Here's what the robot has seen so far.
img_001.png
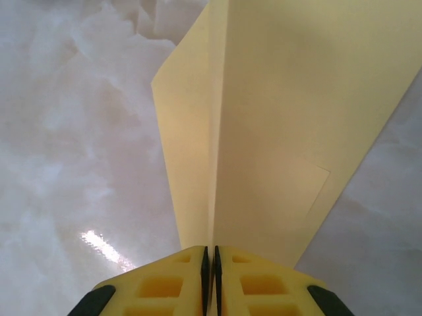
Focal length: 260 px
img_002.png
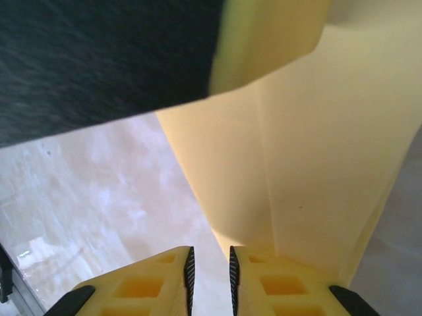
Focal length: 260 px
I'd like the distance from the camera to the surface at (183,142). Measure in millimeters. 112 mm
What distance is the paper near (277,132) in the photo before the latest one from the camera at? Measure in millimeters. 106 mm
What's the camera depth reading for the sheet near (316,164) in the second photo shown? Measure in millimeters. 82 mm
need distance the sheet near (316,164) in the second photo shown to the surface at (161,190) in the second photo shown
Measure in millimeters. 74 mm
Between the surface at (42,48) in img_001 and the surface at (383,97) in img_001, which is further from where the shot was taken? the surface at (42,48) in img_001
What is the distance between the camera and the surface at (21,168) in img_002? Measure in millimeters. 225 mm
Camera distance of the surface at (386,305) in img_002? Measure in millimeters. 78 mm
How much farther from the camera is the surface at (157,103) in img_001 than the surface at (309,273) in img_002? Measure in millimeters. 54 mm
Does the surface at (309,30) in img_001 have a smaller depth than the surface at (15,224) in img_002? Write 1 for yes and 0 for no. 1
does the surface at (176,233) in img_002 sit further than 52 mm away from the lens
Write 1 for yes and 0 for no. 1
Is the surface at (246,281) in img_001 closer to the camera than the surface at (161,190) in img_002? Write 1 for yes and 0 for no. 1
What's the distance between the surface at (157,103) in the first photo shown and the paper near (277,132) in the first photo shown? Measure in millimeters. 57 mm
